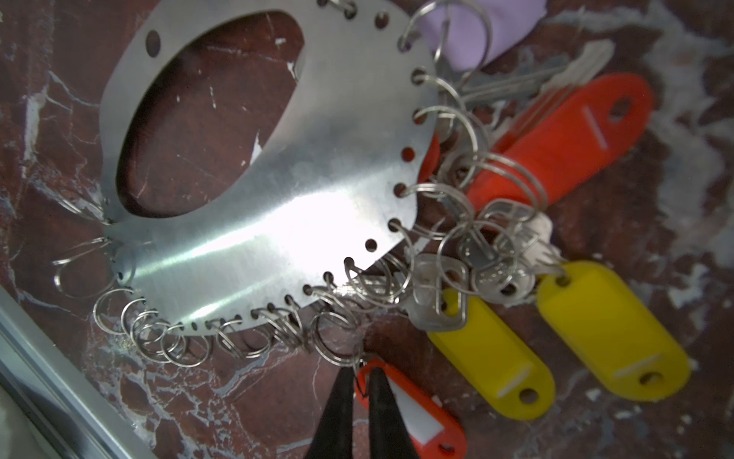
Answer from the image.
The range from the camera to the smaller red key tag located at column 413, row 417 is 10.1 cm.
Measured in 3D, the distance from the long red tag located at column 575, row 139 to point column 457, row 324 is 6.1 cm.
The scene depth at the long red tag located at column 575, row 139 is 6.8 cm.
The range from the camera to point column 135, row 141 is 12.2 cm.
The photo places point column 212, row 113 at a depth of 10.9 cm.
